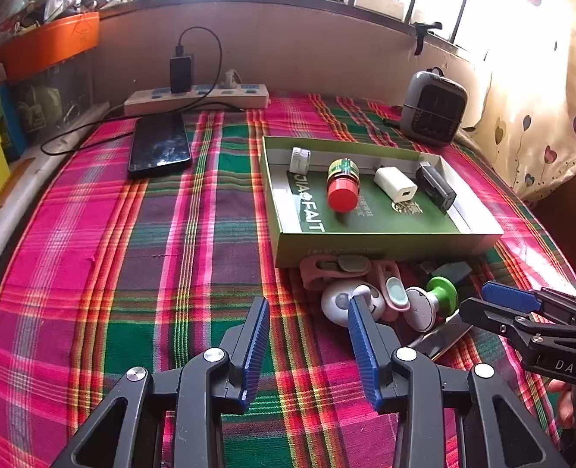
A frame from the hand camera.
Please tell me the depth of the grey heater at (435,108) as seen from the camera.
0.375 m.

Report the depth value at the small white jar at (300,159).
0.264 m.

please estimate depth for the red-capped bottle at (343,186)
0.226 m.

Quick one: depth of the power strip at (239,98)?
0.396 m.

Estimate the distance from the camera to the plaid cloth at (135,266).
0.180 m.

Depth of the black phone at (160,146) from the viewer?
0.281 m.

Using depth, how far is the grey heater at (435,108) from the green box tray at (385,244)?
0.345 m.

